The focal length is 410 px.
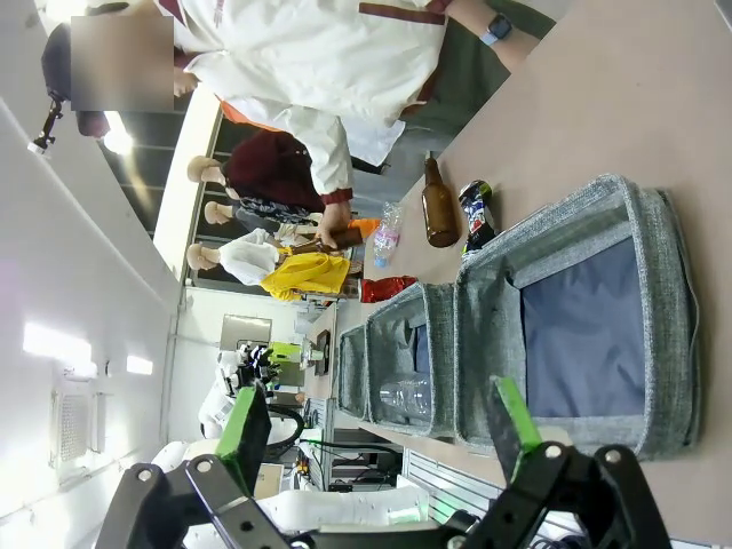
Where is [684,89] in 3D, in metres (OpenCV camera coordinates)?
(0.288, -0.175, 0.265)

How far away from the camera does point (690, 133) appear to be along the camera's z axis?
266mm

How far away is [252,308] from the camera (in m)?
5.570

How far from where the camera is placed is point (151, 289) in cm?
432.3

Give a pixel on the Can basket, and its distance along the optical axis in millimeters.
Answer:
(675, 321), 237 millimeters

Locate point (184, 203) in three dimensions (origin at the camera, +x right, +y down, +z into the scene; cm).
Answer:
(-266.3, -117.2, 559.8)

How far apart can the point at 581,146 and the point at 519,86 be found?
7.34 inches

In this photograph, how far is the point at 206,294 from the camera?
5.457 metres

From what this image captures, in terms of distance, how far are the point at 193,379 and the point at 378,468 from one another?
3.491m

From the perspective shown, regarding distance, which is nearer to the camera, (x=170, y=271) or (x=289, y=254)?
(x=289, y=254)

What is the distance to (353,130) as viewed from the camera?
1.391m

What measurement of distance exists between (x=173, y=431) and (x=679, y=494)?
18.602 ft

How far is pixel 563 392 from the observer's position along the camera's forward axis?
0.401 metres

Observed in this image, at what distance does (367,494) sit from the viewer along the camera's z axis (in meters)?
1.018

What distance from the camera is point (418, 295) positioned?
2.131 ft

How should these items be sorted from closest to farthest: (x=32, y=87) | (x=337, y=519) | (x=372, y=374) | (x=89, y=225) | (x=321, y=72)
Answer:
(x=321, y=72) < (x=372, y=374) < (x=337, y=519) < (x=32, y=87) < (x=89, y=225)

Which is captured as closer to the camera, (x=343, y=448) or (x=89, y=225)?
(x=343, y=448)

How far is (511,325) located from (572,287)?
11.1 cm

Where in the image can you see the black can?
(477,213)
